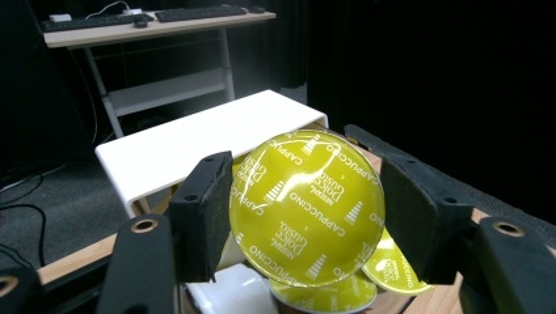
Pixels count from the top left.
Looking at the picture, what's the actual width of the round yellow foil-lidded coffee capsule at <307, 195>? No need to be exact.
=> Somewhere near 5 cm.
